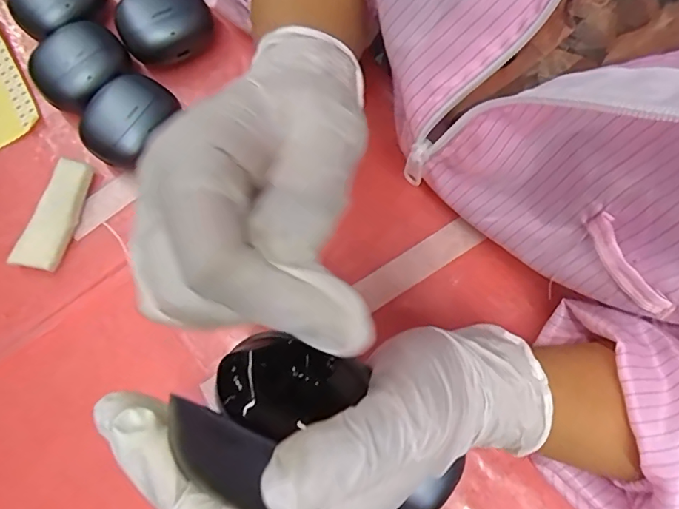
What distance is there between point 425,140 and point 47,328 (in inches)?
9.35

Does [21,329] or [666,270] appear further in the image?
[21,329]

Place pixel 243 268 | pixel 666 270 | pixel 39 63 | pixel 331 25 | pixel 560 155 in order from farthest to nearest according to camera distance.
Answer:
pixel 39 63, pixel 331 25, pixel 560 155, pixel 666 270, pixel 243 268

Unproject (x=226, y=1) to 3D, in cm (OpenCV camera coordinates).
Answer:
(-7.0, -15.6, 30.5)

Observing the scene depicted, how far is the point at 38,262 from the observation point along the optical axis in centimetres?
29.0

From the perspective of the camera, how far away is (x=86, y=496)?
26.7cm

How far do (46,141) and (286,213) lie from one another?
0.846 ft

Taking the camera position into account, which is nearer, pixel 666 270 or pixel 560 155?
pixel 666 270

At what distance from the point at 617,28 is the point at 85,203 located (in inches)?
11.54

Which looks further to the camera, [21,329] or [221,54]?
[221,54]

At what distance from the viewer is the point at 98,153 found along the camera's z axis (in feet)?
0.971

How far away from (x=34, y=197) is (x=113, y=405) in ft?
0.674

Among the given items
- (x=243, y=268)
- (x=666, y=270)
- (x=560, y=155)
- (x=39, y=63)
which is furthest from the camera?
(x=39, y=63)

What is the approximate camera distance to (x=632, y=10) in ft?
0.605

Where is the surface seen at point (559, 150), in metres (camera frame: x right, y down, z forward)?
(0.093, -0.044, 0.205)

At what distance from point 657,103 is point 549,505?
214mm

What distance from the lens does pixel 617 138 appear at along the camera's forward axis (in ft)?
0.615

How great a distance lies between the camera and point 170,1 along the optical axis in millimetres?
308

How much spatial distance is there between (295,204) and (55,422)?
0.740 ft

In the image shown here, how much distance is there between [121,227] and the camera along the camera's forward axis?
0.304 m

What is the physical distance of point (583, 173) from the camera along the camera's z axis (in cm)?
19.9

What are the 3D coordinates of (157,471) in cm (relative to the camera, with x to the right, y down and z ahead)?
(-5.6, 6.7, 15.2)

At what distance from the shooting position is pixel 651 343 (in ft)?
0.683
